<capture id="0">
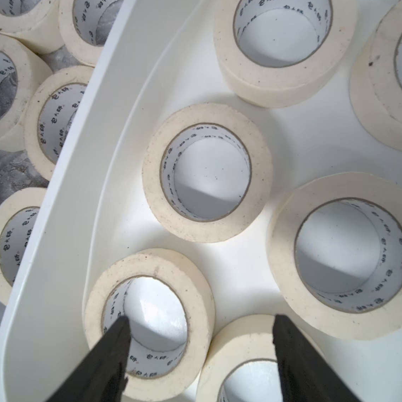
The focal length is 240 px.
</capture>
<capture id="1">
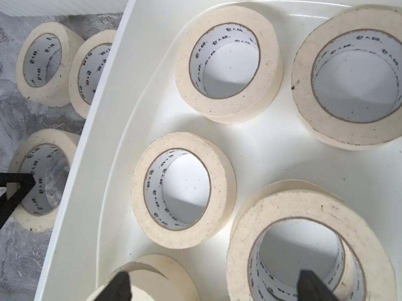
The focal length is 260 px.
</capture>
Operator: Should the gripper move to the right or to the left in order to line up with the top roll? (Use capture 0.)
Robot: right
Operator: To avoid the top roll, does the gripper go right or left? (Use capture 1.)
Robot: right
